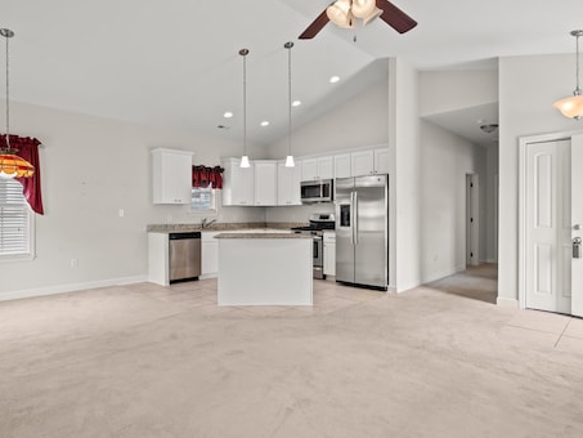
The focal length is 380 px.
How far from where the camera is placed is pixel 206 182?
7278mm

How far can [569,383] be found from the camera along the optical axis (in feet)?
9.12

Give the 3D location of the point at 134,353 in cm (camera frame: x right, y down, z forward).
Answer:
(-135, 116, 324)

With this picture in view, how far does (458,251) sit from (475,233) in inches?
50.9

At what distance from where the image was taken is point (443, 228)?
7.13 m

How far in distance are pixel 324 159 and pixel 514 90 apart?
3.23 meters

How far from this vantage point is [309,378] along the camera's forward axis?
280 cm

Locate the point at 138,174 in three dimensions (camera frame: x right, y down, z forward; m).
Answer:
(-2.64, -0.76, 6.43)

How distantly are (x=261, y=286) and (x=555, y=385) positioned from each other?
122 inches

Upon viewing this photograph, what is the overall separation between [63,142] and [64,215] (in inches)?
43.1

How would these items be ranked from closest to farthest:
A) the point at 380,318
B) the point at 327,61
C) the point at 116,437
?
the point at 116,437, the point at 380,318, the point at 327,61

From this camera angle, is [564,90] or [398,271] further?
[398,271]

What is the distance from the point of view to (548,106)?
4.61m

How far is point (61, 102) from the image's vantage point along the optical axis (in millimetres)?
5344

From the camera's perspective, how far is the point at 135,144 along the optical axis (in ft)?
21.0

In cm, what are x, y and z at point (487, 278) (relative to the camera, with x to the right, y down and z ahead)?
(345, 106, 695)

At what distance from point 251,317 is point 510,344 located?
2.56 metres

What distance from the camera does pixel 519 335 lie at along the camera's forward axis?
3.82m

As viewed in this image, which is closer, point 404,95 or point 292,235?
point 292,235

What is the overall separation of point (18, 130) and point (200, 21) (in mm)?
3050

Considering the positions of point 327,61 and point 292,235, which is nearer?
point 292,235

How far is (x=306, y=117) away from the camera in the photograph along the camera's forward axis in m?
7.51

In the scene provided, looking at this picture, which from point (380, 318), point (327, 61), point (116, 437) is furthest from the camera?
point (327, 61)
